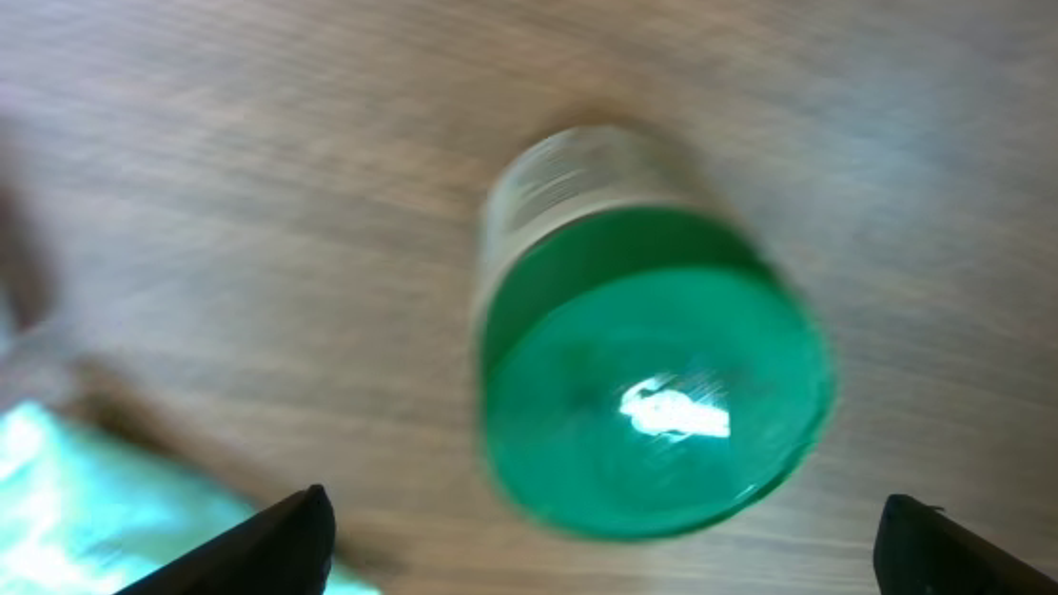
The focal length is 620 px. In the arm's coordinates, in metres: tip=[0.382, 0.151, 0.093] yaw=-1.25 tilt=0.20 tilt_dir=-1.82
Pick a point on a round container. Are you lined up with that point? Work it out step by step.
Round container: pixel (657, 373)
Where the gripper would land: (584, 436)
Error right in the image ≈ 0.013 m
Error up in the image ≈ 0.013 m
Image right, in the arm's axes = (cos(yaw), sin(yaw)) = (cos(-1.25), sin(-1.25)) = (0.315, -0.949)
Image up, in the arm's axes = (-sin(yaw), cos(yaw)) = (0.949, 0.315)
Move = error right × image right + error up × image up = 0.013 × (0.315, -0.949) + 0.013 × (0.949, 0.315) = (0.016, -0.008) m
Goal = tip + move = (0.382, 0.151) + (0.016, -0.008) = (0.398, 0.143) m
Distance to move = √(0.016² + (-0.008)²) = 0.018 m
Lined up (within 0.02 m)? 0.018 < 0.02, so yes
